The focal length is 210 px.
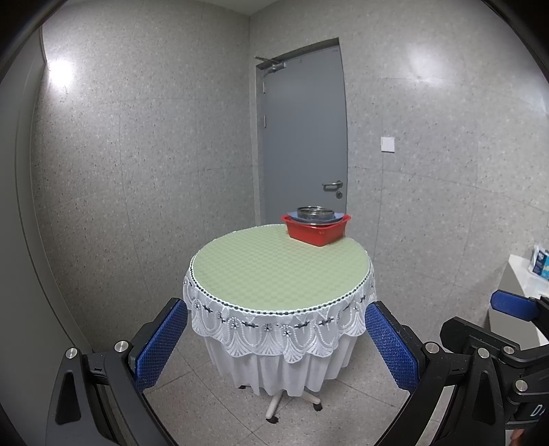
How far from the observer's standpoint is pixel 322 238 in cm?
75.4

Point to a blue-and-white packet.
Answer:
(541, 262)

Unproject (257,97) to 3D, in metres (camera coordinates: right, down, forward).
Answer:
(-0.169, -1.288, 1.666)

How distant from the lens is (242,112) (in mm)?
1698

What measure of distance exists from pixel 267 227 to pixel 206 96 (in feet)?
4.268

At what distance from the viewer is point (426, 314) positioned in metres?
1.151

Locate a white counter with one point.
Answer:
(525,281)

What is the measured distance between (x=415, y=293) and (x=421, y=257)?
267 millimetres

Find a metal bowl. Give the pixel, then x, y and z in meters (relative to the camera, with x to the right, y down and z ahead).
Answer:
(315,212), at (0.149, -0.094, 0.791)

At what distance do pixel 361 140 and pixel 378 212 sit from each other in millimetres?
477

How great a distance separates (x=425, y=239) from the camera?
1.082 meters

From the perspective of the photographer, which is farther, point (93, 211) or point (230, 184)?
point (230, 184)

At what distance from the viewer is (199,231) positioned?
1683 mm

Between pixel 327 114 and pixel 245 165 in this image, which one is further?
pixel 245 165

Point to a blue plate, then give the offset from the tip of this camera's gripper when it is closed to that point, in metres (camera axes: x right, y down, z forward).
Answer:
(338,216), offset (0.246, -0.117, 0.686)

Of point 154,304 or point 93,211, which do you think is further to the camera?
point 154,304

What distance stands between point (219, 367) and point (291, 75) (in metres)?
1.986

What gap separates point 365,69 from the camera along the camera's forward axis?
0.980m

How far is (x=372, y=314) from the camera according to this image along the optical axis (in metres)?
0.101

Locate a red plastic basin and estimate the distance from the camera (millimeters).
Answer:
[317,230], 746 millimeters

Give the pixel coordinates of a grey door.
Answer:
(303,137)

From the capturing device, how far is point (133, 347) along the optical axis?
0.066 m

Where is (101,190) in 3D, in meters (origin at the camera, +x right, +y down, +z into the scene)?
(-1.151, -0.314, 1.049)
